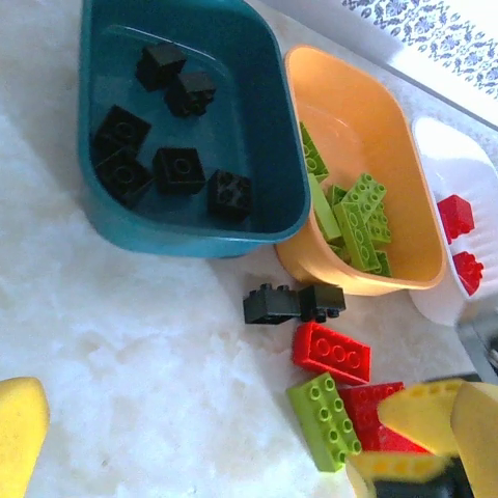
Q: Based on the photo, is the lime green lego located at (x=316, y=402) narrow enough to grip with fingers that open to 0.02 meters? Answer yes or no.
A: no
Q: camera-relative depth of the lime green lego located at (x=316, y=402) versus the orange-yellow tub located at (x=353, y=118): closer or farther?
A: closer
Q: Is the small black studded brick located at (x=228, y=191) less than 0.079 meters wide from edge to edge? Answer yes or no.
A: yes
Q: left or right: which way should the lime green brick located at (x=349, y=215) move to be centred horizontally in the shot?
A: left
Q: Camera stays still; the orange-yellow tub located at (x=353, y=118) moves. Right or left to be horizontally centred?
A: left
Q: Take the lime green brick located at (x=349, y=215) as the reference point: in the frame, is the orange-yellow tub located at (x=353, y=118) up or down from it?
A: up
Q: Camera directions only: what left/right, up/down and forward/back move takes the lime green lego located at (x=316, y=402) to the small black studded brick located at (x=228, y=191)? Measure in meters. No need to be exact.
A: left by 0.07, up by 0.16 and forward by 0.03
